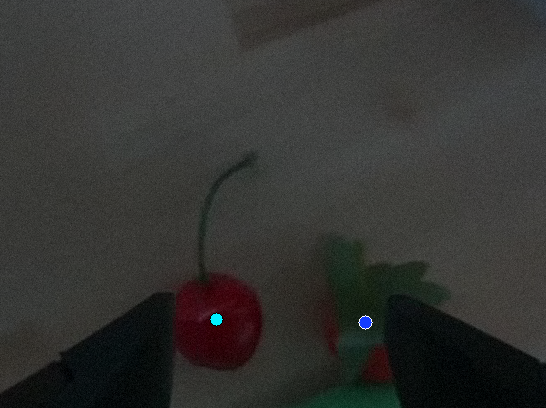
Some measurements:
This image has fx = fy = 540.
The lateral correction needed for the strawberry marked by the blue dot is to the right.
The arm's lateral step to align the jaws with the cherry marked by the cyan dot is 15 mm left.
